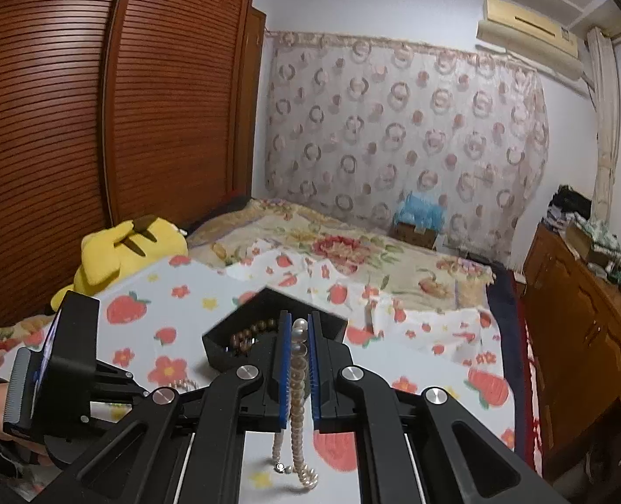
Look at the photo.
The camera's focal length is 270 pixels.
From where the camera stands, is the point at (391, 95) or the point at (366, 163) closer? Answer in a sentence.
The point at (391, 95) sits closer.
How far is the point at (151, 270) located from the point at (364, 192)? Answer in centimeters. Answer in a sentence.
They're about 187 cm apart.
How far into the scene is the point at (270, 88), counting from the camera? Answer in centimeters. Tell me briefly.
Looks like 203 cm.
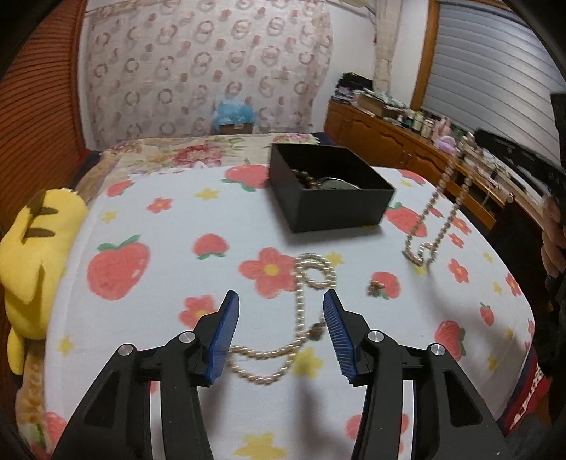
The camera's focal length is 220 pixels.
From where the camera stands, is the point at (399, 187) or the point at (425, 226) closer? Answer in a sentence.
The point at (425, 226) sits closer.
How far is the point at (278, 276) located from the point at (264, 407)? Answer in centimeters. Answer in a sentence.
They're about 11 cm apart.
How far into the scene is the point at (238, 192), counting from the camera? Answer in centimeters. Tell me briefly.
Looks like 28 cm.
